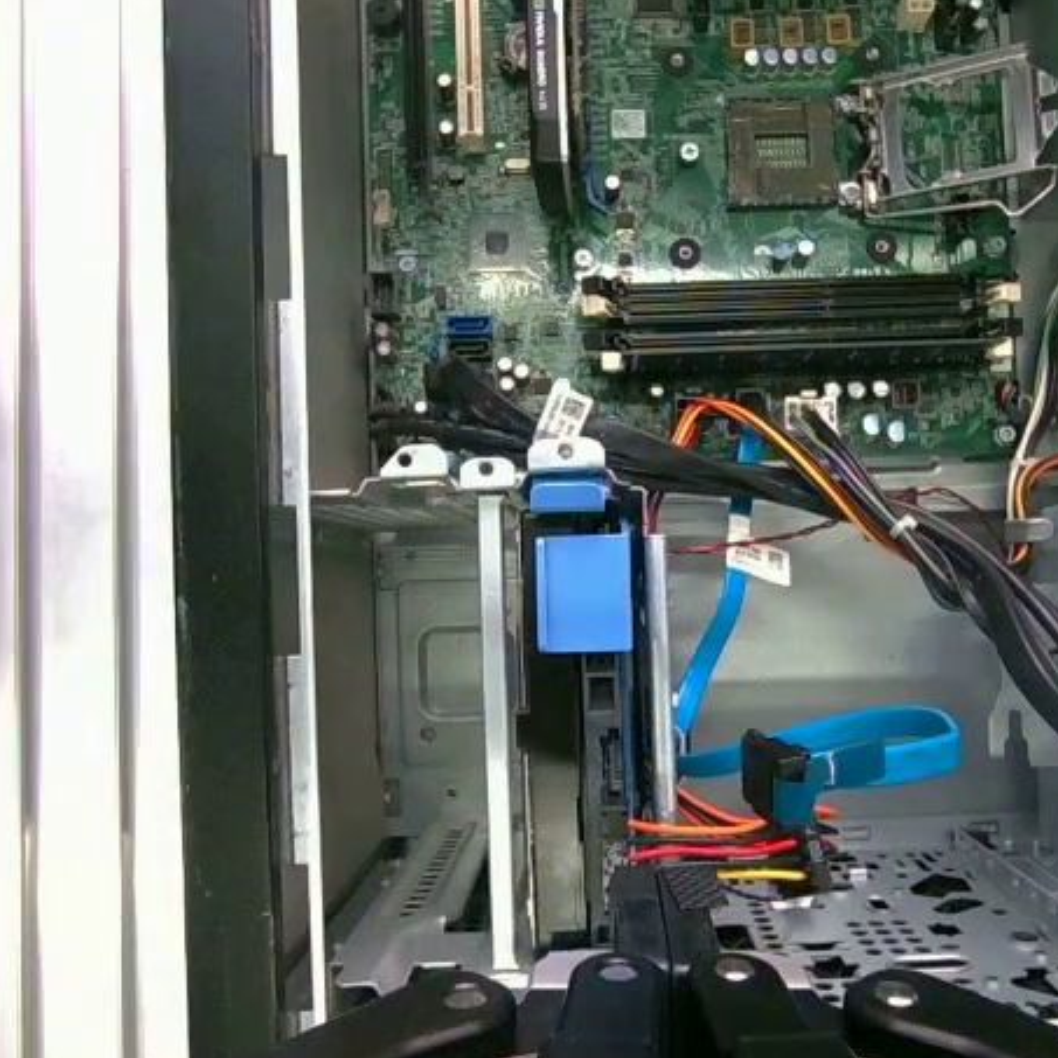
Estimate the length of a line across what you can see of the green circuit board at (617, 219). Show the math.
Real size ≈ 24.1 cm
Edge pixels: (370, 219), (1007, 219)
Apparent size = 1007 - 370 = 637 px
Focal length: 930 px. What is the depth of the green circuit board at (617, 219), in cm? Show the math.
Distance from the camera = focal length × real size / apparent size = 930 × 24.1 / 637 = 35.2 cm
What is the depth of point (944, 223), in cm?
35.1
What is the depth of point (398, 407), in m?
0.315
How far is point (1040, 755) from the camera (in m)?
0.304
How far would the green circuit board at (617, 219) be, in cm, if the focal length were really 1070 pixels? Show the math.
Distance from the camera = focal length × real size / apparent size = 1070 × 24.1 / 637 = 40.5 cm
